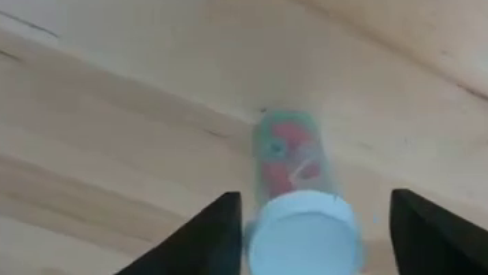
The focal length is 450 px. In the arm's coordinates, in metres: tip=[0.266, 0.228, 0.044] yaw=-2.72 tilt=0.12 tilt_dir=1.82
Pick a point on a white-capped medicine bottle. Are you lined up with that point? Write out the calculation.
White-capped medicine bottle: pixel (293, 216)
Going straight down, the gripper lands at: (325, 213)
Offset right in the picture ~ -0.007 m
Offset up in the picture ~ 0.009 m
Picture right, in the arm's axes = (cos(yaw), sin(yaw)) = (cos(-2.72), sin(-2.72)) = (-0.912, -0.409)
Picture up, in the arm's axes = (-sin(yaw), cos(yaw)) = (0.409, -0.912)
Move = offset right * picture right + offset up * picture up = -0.007 * (-0.912, -0.409) + 0.009 * (0.409, -0.912) = (0.010, -0.005) m
New position = tip + move = (0.266, 0.228) + (0.010, -0.005) = (0.276, 0.223) m
Distance to move = sqrt(0.010**2 + (-0.005)**2) = 0.011 m
Lined up (within 0.02 m)? 0.011 < 0.02, so yes
